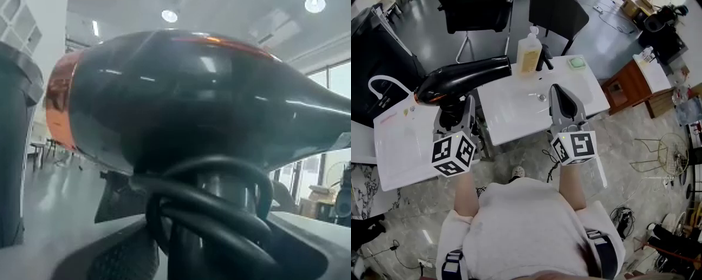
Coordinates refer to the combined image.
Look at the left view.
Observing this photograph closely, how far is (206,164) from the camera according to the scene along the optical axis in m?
0.080

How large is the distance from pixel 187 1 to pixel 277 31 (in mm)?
3070

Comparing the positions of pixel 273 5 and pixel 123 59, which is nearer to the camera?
pixel 123 59

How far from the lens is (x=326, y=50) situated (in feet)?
12.004

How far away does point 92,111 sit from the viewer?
85 millimetres

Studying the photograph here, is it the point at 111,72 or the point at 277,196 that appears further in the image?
the point at 277,196

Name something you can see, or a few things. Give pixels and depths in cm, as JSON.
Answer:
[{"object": "hair dryer", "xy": [204, 102], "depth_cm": 7.4}]

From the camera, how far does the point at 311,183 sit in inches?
154.11

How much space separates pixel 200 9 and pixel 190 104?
6.579 meters

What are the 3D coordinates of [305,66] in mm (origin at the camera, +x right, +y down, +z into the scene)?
(4199, -2421, 4551)

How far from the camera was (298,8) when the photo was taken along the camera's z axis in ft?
11.005

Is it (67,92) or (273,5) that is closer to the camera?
(67,92)

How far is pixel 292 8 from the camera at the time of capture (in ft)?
11.369

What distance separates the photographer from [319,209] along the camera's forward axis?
2.798 meters

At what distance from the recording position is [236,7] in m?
4.410

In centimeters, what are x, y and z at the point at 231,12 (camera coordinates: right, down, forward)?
(165.5, -409.4, 465.8)

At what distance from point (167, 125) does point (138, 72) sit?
0.027 metres

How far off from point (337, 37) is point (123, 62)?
20.135 ft
